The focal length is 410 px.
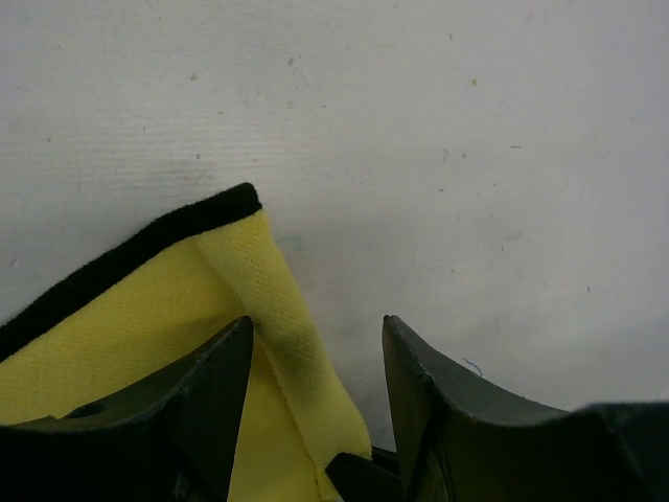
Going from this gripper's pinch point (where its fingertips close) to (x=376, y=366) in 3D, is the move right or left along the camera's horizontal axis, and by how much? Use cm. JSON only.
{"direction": "right", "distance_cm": 2.8}

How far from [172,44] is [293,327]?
121 millimetres

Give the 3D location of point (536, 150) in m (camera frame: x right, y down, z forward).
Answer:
(0.132, -0.070, 0.273)

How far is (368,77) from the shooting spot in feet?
0.664

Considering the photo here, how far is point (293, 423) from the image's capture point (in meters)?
0.190

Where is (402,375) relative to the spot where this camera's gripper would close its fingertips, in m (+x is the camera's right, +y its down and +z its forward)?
(0.025, 0.008, -0.040)

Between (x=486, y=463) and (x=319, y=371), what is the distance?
0.427ft

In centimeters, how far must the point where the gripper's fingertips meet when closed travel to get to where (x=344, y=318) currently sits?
6.2

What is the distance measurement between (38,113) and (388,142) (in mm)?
149

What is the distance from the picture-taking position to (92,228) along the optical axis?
0.490 ft

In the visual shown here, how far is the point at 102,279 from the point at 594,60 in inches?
13.65

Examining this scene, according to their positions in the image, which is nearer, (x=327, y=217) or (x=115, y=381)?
(x=115, y=381)

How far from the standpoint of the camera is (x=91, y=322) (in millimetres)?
149

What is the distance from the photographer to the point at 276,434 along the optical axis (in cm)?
18.7

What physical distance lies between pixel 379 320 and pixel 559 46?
226 millimetres

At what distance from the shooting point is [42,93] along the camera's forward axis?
138 mm

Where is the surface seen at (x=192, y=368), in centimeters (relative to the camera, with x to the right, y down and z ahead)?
(-3.4, 2.6, 9.4)

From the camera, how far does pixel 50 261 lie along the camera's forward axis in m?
0.144

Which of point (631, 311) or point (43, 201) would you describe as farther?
point (631, 311)

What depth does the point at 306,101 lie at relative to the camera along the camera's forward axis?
187mm

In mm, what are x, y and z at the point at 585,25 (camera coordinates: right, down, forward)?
(175, -163, 287)

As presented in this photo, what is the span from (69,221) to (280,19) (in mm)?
120

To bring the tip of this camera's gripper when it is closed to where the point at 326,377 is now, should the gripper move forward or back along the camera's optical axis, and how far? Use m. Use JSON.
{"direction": "forward", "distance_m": 0.032}

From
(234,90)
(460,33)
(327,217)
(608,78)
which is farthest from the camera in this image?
(608,78)

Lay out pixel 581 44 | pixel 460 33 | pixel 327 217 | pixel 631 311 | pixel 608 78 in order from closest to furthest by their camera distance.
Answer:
pixel 327 217
pixel 460 33
pixel 581 44
pixel 608 78
pixel 631 311

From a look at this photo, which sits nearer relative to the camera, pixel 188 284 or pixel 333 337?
pixel 188 284

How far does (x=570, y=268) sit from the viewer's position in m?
0.307
